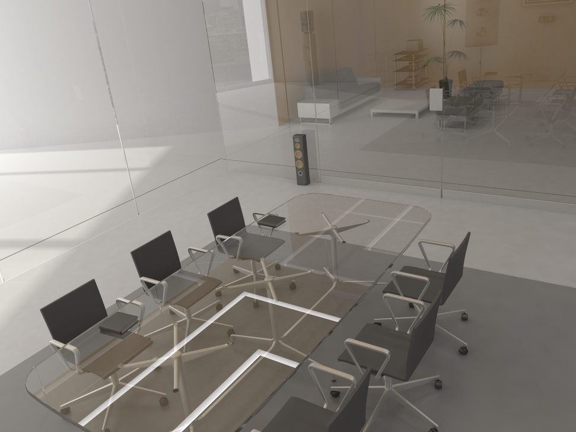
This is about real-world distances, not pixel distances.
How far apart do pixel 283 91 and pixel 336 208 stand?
3064 millimetres

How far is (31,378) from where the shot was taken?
2.85 m

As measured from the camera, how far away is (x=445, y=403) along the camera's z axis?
335 centimetres

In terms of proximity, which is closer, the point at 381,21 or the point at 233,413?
the point at 233,413

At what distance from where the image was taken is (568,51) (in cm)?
514

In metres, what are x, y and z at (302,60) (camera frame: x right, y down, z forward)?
(0.19, -2.01, 6.81)

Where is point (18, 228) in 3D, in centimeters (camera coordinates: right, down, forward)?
(-288, 13, 560)

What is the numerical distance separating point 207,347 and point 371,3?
15.2ft

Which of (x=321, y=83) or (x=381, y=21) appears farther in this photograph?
(x=321, y=83)

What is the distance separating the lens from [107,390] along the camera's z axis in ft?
8.84

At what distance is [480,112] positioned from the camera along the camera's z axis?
5.82m

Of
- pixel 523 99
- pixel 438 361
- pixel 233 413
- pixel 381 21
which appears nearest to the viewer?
pixel 233 413

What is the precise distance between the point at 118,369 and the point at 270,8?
17.5 ft

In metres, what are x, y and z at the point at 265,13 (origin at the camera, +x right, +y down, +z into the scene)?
(-0.29, -2.63, 6.86)

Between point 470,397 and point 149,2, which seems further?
point 149,2

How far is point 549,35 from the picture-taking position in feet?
17.0

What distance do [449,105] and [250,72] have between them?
9.31ft

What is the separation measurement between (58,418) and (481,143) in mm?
4945

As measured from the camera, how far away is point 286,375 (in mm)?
2665

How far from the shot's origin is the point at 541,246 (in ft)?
16.7

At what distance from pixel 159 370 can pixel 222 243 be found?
4.97 feet

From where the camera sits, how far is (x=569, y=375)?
3470 millimetres

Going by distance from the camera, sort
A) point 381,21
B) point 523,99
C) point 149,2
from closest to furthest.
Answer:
point 523,99
point 381,21
point 149,2
